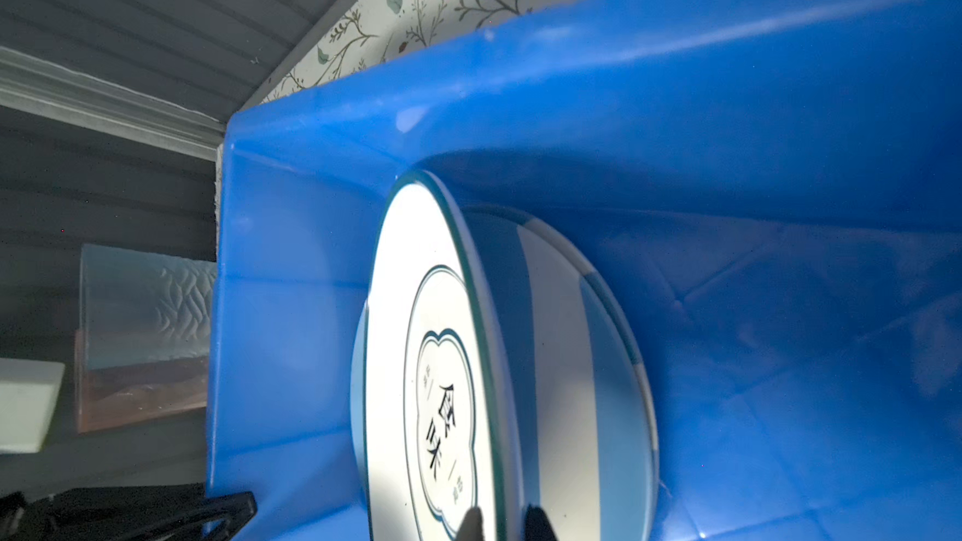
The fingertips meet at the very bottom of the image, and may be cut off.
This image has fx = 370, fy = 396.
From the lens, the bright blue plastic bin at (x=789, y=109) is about 0.065 meters away.
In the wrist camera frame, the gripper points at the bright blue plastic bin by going up.
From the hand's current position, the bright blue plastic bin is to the right.
